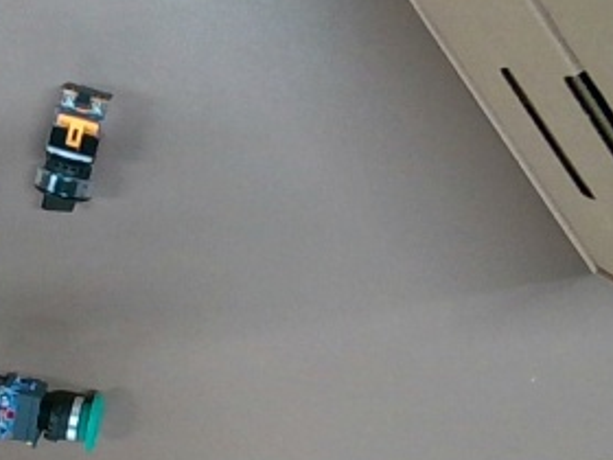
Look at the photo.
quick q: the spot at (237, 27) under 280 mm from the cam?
no
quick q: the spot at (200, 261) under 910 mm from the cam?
yes
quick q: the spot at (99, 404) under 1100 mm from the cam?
yes
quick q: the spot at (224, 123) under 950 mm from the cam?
yes
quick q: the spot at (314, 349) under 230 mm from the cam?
no
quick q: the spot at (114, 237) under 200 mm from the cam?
no
